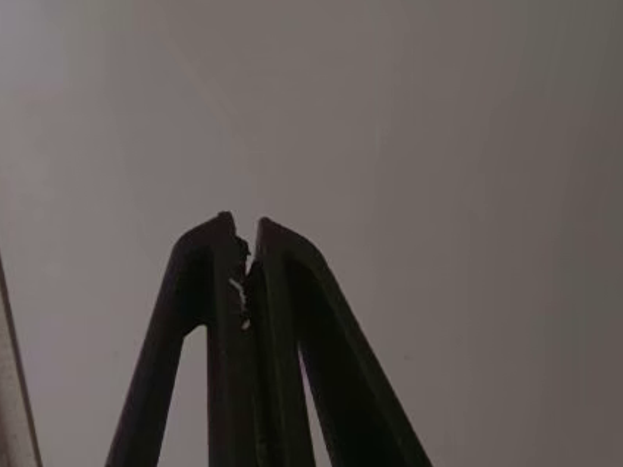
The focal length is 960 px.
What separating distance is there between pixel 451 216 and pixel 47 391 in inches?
13.52

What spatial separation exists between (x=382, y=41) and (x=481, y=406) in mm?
322

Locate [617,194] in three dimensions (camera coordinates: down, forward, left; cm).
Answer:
(-2.3, 64.7, -19.0)

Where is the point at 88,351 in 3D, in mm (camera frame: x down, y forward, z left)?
(91, 721, 171)

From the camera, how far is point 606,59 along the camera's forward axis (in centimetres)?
58.8

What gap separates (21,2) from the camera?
0.550m

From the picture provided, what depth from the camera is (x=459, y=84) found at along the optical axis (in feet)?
1.946

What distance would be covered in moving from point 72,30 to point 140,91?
0.183 feet

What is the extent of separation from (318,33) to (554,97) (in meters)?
0.146

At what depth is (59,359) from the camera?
0.726 metres

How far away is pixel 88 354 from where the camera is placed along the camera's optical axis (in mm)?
723

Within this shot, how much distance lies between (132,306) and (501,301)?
0.260 m

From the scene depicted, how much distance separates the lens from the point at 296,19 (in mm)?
564

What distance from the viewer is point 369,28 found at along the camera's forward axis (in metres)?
0.570

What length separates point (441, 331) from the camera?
715mm

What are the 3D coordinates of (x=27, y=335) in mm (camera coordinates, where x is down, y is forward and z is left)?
(78, 710, 217)

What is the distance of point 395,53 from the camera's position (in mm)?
579
